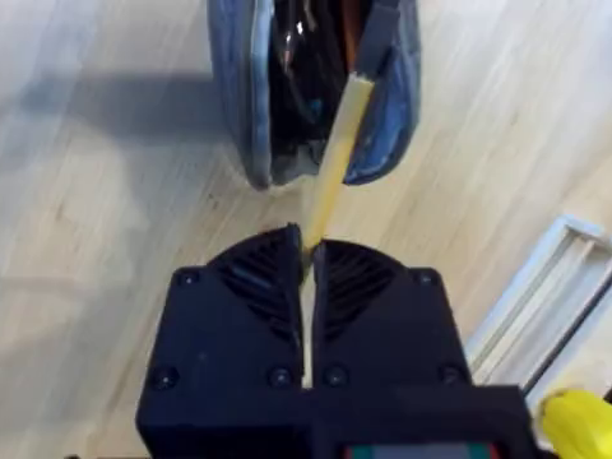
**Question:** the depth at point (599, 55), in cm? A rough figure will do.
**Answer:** 36 centimeters.

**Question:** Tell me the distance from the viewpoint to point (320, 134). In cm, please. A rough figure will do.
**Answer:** 25 centimeters.

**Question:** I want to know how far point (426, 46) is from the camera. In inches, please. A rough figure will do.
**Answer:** 13 inches.

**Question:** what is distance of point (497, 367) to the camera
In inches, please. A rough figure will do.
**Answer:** 16 inches.

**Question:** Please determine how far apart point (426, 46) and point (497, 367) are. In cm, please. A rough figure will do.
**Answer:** 27 centimeters.

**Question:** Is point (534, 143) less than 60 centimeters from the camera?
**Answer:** Yes.

